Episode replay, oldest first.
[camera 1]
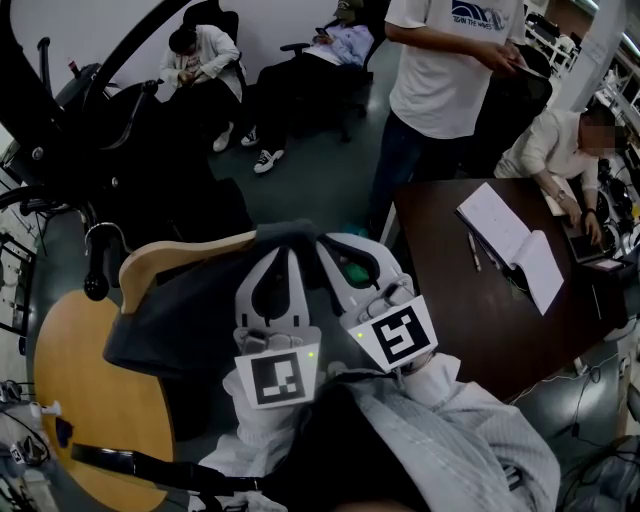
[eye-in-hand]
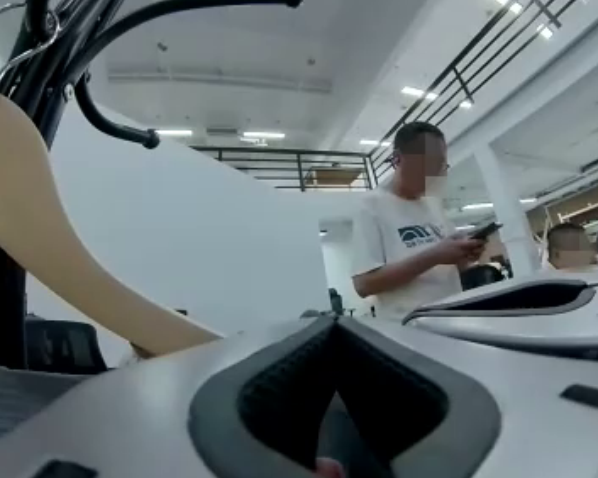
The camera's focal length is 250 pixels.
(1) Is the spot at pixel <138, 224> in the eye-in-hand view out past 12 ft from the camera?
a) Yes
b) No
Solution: b
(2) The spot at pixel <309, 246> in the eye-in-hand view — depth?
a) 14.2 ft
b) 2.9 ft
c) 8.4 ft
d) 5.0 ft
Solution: c
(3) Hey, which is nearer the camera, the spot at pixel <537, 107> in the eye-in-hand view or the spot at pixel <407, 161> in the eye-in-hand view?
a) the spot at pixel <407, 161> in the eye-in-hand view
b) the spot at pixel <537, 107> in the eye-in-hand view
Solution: a
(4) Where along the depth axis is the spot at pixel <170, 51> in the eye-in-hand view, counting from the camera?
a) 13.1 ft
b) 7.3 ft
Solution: a
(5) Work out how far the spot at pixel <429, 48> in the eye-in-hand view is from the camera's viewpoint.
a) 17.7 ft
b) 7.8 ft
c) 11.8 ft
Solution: c
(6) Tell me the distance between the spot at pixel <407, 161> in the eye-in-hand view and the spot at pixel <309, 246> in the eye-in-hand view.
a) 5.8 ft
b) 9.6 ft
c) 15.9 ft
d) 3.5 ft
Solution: a
